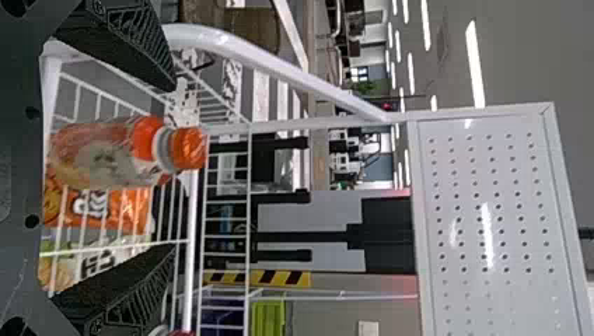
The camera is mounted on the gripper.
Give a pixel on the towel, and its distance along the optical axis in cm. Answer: The camera can't see the towel from here.
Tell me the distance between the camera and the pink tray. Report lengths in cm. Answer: I can't find the pink tray in this picture.
